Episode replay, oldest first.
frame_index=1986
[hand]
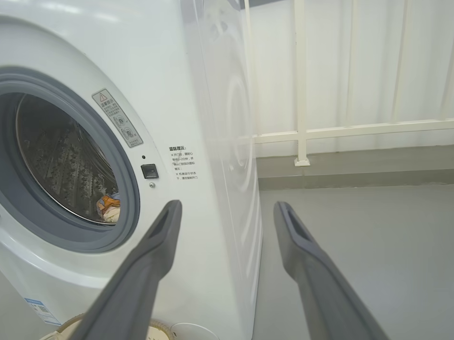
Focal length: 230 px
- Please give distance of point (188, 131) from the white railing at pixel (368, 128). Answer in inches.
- ~41.9 in
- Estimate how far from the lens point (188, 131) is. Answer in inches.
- ~10.7 in
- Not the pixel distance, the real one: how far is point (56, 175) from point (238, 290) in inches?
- ~22.7 in
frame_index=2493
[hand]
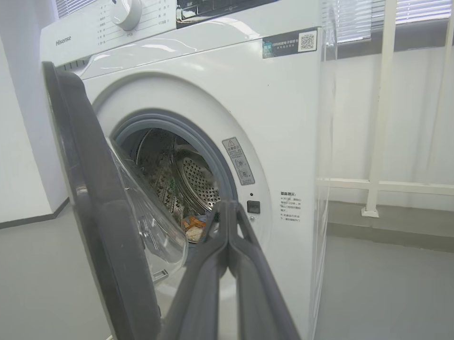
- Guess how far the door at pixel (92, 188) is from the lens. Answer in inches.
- ~6.8 in
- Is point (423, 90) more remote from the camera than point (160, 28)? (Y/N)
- Y
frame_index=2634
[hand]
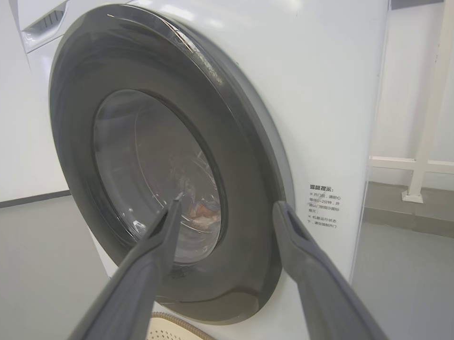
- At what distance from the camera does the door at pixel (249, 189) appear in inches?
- ~9.3 in
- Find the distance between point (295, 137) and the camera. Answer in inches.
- ~8.9 in
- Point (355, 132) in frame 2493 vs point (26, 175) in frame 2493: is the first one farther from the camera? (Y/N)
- N
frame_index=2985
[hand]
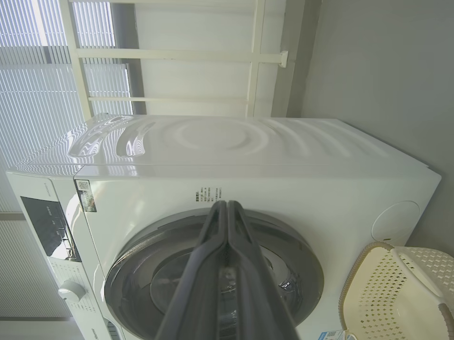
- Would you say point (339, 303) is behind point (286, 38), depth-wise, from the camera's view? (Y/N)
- N
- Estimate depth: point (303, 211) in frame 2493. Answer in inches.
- ~13.0 in
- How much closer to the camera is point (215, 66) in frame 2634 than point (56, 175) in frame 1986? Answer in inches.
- 16.2 in
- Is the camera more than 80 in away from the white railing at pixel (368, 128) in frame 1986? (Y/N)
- N
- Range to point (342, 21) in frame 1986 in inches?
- ~38.7 in
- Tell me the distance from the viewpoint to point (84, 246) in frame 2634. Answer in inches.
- ~39.6 in
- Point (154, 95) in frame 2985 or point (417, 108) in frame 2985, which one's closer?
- point (417, 108) in frame 2985
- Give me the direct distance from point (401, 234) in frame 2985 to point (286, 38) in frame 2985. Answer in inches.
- ~39.7 in
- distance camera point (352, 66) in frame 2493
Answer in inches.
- ~42.2 in
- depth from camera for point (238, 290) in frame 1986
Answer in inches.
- ~15.0 in
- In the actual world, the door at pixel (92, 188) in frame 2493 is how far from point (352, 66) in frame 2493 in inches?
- ~47.6 in
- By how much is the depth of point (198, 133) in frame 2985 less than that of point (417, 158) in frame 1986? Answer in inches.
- 15.7 in
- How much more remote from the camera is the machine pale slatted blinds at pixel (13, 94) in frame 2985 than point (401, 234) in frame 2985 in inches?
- ~28.8 in
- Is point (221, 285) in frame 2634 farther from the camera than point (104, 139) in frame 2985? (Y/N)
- N
